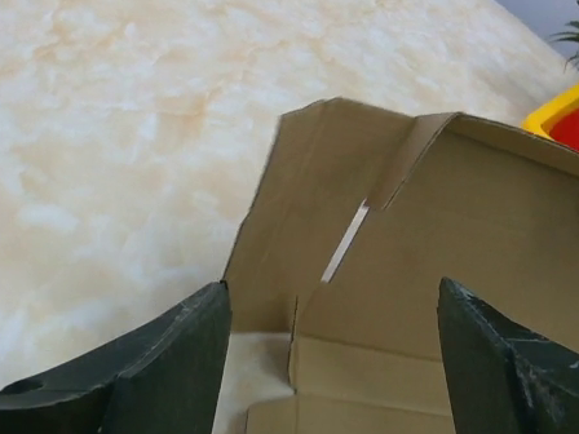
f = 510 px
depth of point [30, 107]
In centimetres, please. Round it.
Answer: 30 cm
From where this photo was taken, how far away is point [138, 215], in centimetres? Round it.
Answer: 28 cm
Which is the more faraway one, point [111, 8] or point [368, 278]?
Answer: point [111, 8]
